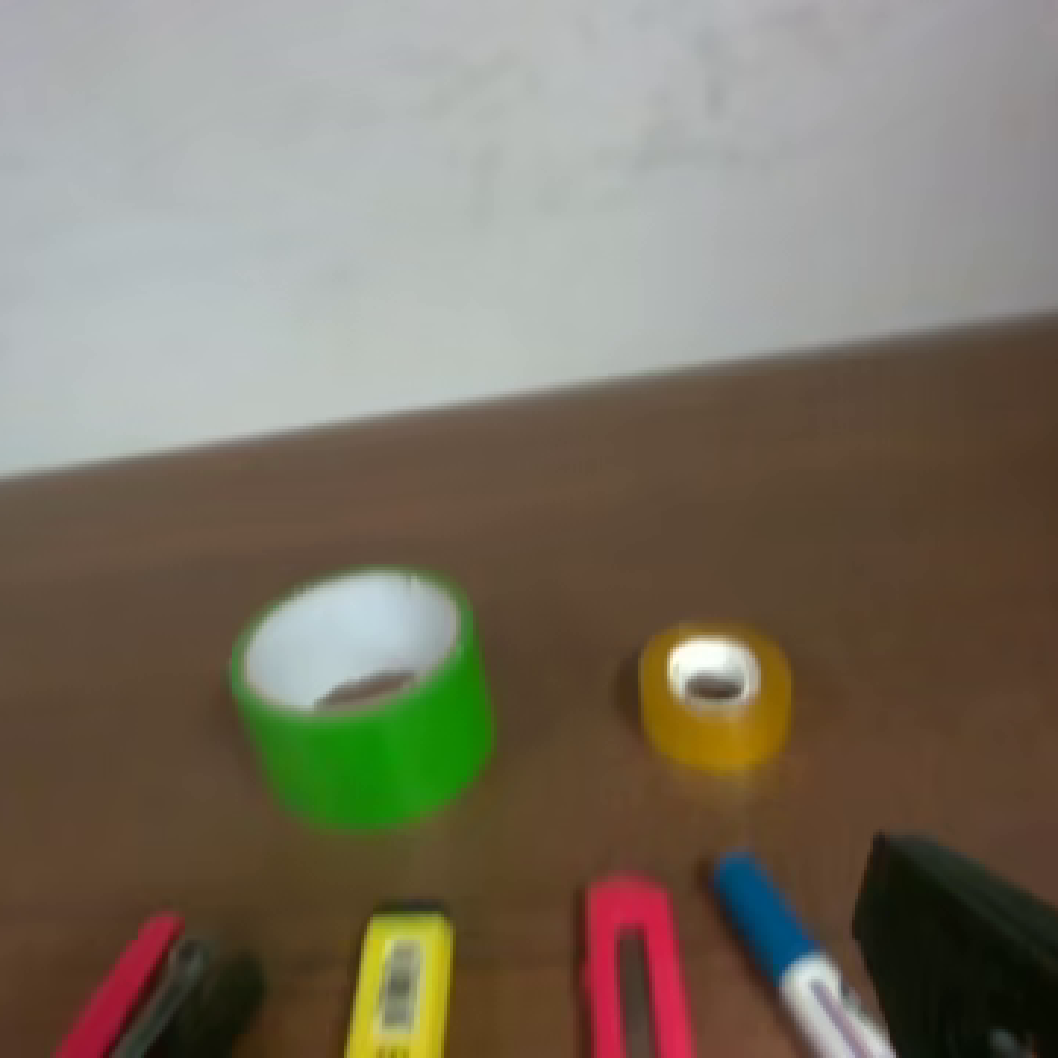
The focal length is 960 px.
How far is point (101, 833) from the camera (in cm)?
35.2
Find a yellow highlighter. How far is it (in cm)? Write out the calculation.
Position in the image: (409, 965)
Edges: (359, 978), (447, 985)
Apparent size = √((447 − 359)² + (985 − 978)²) = 88 px
True size ≈ 2.4 cm
Depth = focal length × true size / apparent size = 960 × 2.4 / 88 = 26.2 cm
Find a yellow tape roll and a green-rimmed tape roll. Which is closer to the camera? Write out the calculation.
Yellow tape roll: at (709, 674), depth ≈ 34.9 cm
Green-rimmed tape roll: at (357, 677), depth ≈ 39.7 cm
Compare the depths: 34.9 < 39.7
Closer to the camera: yellow tape roll
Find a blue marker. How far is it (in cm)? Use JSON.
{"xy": [794, 980], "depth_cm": 24.2}
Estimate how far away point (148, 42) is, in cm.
52.3
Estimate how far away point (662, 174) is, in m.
0.55
